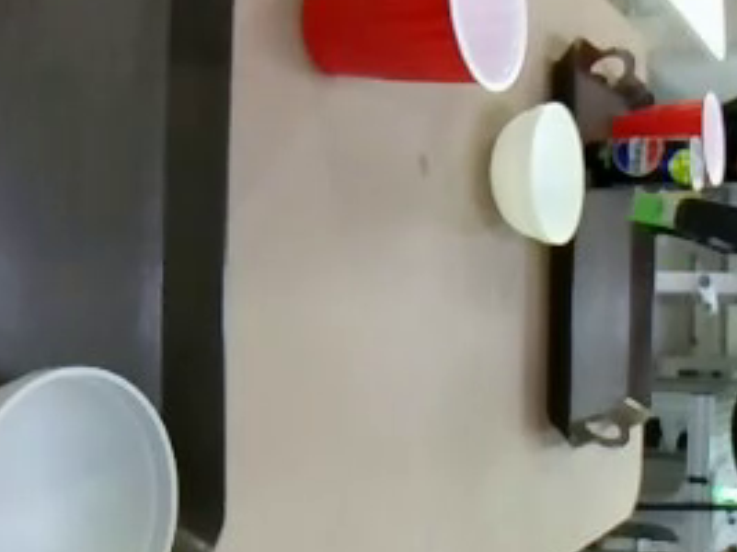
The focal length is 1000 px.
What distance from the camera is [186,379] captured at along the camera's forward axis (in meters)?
0.476

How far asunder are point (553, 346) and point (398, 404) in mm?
298

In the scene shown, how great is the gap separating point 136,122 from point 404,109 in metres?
0.256

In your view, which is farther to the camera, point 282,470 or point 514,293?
point 514,293

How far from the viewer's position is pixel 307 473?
1.934 feet

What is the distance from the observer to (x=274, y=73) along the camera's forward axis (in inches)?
21.61

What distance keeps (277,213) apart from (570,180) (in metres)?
0.362

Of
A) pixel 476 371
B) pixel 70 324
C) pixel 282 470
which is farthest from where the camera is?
pixel 476 371

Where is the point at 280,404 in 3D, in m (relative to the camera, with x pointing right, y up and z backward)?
(-0.050, -0.072, -0.563)

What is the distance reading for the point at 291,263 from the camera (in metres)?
0.569

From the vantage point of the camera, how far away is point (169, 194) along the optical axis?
47.7 cm

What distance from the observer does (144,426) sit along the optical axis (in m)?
0.408

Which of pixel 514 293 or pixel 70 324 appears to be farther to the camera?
pixel 514 293

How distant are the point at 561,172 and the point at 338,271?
29.0cm

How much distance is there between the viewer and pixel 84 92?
431 mm

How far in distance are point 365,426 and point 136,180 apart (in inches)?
10.01

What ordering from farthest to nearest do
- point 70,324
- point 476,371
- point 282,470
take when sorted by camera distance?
point 476,371
point 282,470
point 70,324

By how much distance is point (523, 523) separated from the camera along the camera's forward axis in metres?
0.880

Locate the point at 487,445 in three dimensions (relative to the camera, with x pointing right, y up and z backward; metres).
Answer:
(0.097, -0.139, -0.810)

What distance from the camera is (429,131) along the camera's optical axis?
70.6 centimetres

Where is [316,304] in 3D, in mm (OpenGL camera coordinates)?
(-31, -17, -592)

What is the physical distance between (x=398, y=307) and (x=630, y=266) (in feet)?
1.548

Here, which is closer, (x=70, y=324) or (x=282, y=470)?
(x=70, y=324)
